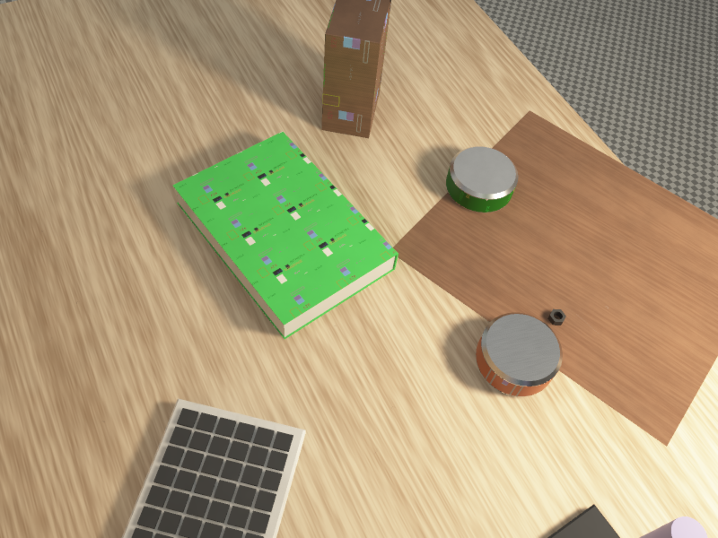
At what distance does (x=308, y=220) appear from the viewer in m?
0.77

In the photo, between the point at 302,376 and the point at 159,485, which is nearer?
the point at 159,485

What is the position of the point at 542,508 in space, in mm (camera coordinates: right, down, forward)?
(175, 229, 642)

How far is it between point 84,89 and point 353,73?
0.37 meters

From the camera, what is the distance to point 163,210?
801mm

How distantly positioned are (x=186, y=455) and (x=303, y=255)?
0.24 metres

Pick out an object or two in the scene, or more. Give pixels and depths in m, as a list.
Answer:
- box (354, 65): 0.792 m

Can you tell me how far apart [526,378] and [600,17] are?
229.1 cm

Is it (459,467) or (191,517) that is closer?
(191,517)

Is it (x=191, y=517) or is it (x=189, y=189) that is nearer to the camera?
(x=191, y=517)

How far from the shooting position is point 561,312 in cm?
75.3

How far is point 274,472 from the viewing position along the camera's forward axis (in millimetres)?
626

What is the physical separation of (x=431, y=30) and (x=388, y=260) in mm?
450

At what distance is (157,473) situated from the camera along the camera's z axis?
617 millimetres

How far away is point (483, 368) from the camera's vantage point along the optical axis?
2.299 ft

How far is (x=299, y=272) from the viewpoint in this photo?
728 millimetres

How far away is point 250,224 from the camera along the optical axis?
758 millimetres

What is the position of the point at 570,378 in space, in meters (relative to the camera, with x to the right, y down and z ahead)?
(0.225, 0.117, 0.719)
